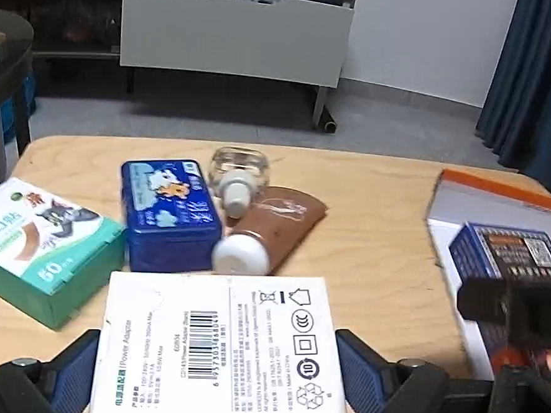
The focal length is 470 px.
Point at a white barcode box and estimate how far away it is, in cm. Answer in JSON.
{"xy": [208, 365], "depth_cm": 13.1}
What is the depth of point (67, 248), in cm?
24.6
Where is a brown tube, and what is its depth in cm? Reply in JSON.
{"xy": [281, 216], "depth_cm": 30.3}
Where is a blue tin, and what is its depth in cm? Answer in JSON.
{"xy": [170, 216], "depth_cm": 27.8}
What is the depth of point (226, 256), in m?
0.264
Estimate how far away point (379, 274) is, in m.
0.306
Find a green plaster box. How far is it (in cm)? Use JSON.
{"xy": [39, 249], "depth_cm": 24.2}
